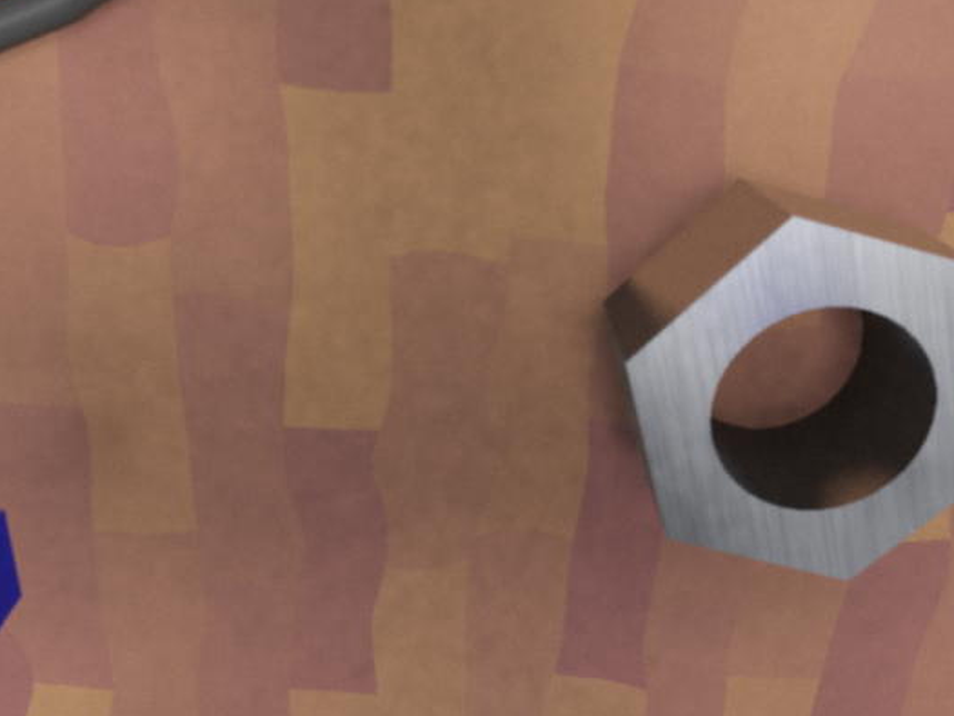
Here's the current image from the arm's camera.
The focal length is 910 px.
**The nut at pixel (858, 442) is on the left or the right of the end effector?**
right

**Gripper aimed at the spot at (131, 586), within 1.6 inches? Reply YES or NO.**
NO

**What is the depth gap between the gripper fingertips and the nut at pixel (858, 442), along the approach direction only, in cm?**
2.6 centimeters

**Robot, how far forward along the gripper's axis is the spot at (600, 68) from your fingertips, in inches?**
1.4 inches

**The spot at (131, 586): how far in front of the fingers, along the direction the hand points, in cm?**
3.6 centimeters

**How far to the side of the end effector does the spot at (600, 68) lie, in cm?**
right by 1.2 centimeters

